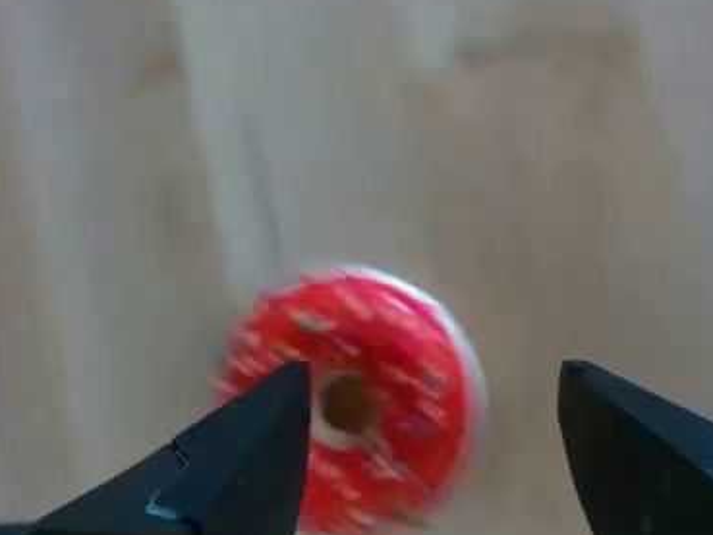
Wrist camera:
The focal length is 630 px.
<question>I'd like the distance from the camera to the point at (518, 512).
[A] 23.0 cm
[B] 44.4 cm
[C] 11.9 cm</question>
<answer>C</answer>
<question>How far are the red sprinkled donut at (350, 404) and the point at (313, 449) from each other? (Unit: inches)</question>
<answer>0.4 in</answer>
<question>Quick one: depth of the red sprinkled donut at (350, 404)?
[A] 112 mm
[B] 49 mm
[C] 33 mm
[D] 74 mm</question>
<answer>A</answer>
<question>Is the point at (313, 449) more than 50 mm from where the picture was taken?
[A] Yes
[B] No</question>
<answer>A</answer>
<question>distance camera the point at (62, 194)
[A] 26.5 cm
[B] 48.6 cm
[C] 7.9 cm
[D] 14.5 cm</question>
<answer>D</answer>
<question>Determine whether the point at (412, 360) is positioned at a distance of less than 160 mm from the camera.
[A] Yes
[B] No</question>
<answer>A</answer>
